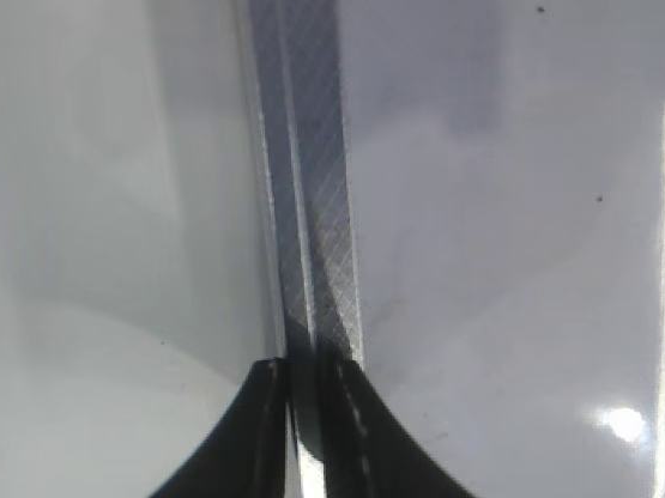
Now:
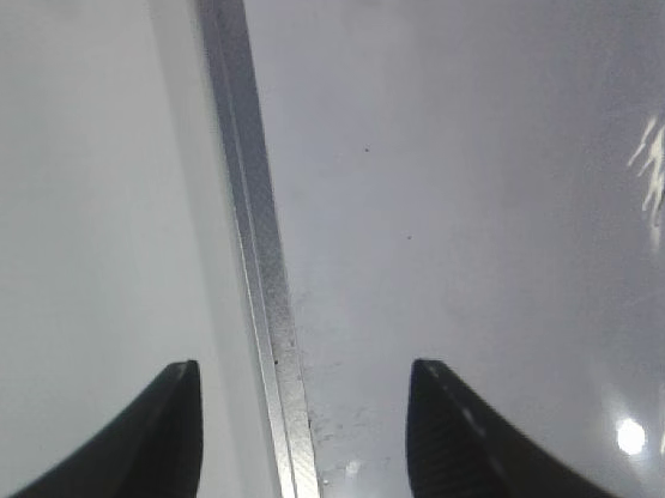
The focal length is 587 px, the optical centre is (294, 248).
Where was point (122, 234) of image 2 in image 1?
[18, 152]
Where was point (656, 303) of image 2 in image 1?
out of view
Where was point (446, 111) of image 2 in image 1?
out of view
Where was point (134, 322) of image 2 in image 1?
[46, 339]
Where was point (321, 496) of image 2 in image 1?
out of view
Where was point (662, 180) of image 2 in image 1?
out of view
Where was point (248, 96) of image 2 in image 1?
out of view
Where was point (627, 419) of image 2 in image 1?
out of view
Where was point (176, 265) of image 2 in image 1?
[136, 225]
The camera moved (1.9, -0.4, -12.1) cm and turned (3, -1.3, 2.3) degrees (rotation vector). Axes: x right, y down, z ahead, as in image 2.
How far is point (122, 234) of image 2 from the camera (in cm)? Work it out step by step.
Match in image 1: (18, 152)
Lens distortion: small
Corrected for the turn = (18, 152) rotated by (-3, 1.3, -2.3) degrees = (33, 195)
Disparity in x = 33 - 122 = -89 px
Pixels from centre = 33 - 294 = -261 px
Depth = (focal length · move right - pixels from centre · move ahead) / disparity = (587 · 1.9 - (-261) · (-12.1)) / (-89) = (1115.3 - 3158.1) / (-89) = -2042.8 / (-89) = 23.0 cm
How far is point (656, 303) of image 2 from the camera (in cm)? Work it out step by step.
Match in image 1: out of view, so can't triangulate
Depth by eye ≈ 27.7 cm
